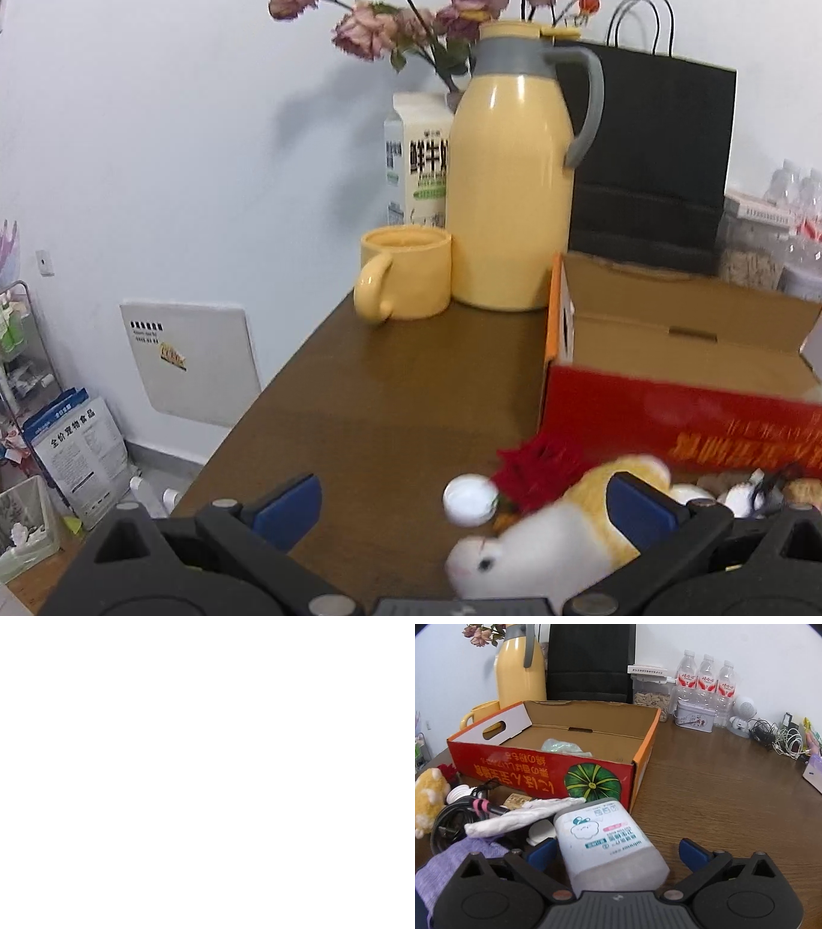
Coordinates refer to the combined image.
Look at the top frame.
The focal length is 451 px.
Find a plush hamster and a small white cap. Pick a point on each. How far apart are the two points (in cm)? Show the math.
Plush hamster: at (562, 529), depth ~ 17.6 cm
Small white cap: at (469, 497), depth ~ 24.1 cm
Difference across the image ~ 3.9 cm
Depth difference = 24.1 - 17.6 = 6.5 cm
Distance = sqrt(difference across the image**2 + depth difference**2) = sqrt(3.9**2 + 6.5**2) = 7.6 cm
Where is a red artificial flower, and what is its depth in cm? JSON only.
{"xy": [544, 466], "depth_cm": 23.3}
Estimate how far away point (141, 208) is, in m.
0.752
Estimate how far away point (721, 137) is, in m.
0.463
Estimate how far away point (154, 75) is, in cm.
60.1
